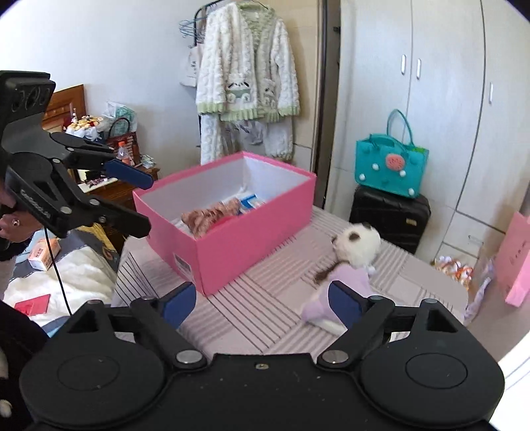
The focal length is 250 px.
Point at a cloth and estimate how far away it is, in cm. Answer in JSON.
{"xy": [247, 75], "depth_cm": 96.0}
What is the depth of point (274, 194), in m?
0.531
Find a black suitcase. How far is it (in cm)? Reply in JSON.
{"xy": [400, 219], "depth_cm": 87.6}
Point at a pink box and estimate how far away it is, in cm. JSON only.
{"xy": [210, 261], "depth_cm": 30.7}
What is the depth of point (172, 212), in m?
0.457
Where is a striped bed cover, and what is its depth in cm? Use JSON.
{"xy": [252, 316], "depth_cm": 31.5}
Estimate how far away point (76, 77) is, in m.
0.844
